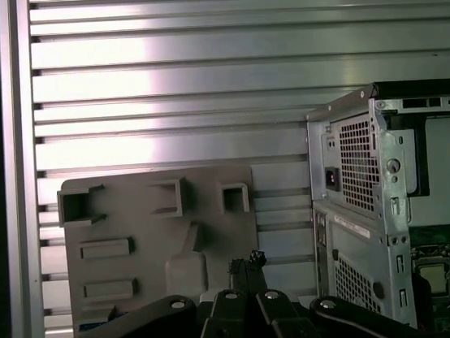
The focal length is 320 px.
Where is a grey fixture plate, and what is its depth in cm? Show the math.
Location: (153, 232)
Edge pixels: (66, 259), (258, 239)
Apparent size = √((258 - 66)² + (259 - 239)²) = 193 px
True size ≈ 21.9 cm
Depth = focal length × true size / apparent size = 320 × 21.9 / 193 = 36.3 cm
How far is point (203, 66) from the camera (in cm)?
38.0
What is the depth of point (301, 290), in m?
0.38
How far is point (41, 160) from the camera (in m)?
0.37
